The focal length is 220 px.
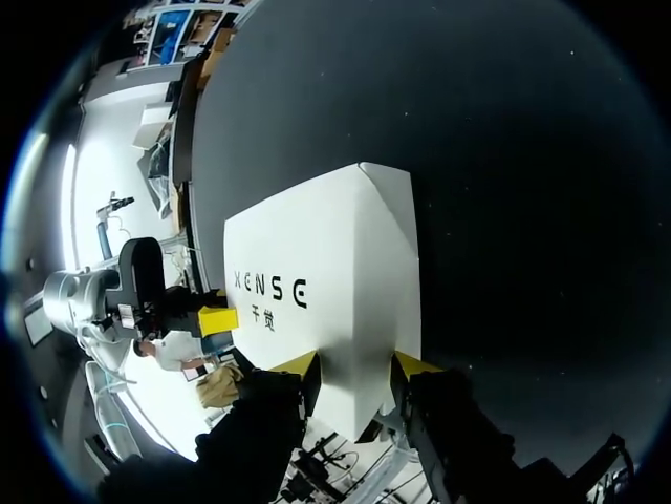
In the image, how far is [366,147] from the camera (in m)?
0.13

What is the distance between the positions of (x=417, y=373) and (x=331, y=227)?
0.07 meters

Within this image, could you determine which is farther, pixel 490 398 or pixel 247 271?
pixel 247 271

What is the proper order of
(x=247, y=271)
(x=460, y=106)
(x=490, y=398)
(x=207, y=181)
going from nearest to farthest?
(x=460, y=106) → (x=490, y=398) → (x=247, y=271) → (x=207, y=181)

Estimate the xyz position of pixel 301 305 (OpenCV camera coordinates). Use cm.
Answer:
(-2.8, 2.1, 12.1)

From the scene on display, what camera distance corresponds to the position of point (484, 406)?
10.6 centimetres

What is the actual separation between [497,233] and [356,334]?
0.08 meters

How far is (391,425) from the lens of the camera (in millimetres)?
176

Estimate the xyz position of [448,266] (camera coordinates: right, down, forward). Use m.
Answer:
(0.052, -0.001, 0.111)

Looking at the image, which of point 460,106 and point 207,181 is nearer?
point 460,106

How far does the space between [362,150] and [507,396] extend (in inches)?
7.23

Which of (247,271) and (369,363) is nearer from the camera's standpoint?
(369,363)

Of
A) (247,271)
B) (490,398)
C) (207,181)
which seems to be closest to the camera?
(490,398)

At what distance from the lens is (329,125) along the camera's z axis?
0.14m

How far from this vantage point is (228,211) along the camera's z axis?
0.32 meters

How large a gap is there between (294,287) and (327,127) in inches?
4.70

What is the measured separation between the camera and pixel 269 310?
0.15 m

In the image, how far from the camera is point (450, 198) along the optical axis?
10.1cm

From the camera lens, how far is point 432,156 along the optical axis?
0.329 ft

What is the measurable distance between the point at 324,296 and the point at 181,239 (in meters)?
1.40

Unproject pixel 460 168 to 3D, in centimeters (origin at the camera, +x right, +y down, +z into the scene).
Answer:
(5.5, -5.0, 9.2)

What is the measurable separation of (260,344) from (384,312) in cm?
12.7

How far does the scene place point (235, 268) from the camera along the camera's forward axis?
201 millimetres
